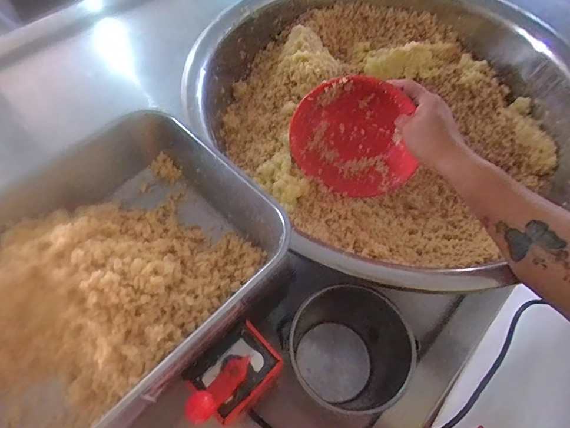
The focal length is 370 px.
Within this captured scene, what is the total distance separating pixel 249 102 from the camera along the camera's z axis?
2.047 feet

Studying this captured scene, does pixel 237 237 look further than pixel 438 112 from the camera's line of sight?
No

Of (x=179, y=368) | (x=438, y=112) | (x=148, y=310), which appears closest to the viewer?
(x=148, y=310)

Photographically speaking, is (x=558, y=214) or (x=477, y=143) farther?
(x=477, y=143)

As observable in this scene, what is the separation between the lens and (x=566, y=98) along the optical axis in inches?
22.81

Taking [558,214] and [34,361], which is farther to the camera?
[558,214]

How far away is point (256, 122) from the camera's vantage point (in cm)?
59.1

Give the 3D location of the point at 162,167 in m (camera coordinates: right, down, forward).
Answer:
(-0.125, -0.047, 0.373)

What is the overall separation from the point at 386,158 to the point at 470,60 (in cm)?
29.6

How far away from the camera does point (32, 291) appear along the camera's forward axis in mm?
280

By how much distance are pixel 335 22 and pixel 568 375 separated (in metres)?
0.72

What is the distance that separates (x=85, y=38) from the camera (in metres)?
0.84

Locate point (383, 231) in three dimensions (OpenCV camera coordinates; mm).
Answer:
(142, 25, 532)

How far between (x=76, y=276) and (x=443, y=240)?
0.48 metres

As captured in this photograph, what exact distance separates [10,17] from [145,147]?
2.34 m

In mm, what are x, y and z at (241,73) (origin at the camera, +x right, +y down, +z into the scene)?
(-78, -252, 663)

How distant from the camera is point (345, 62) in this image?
2.202 ft

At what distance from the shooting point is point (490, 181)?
0.37 metres

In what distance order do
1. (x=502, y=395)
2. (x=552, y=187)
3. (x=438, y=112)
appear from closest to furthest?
(x=438, y=112), (x=552, y=187), (x=502, y=395)

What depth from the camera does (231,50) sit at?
0.62 meters

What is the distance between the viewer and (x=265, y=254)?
0.33 meters

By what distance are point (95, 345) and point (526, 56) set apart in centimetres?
82.8

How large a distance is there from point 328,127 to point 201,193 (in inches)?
9.30
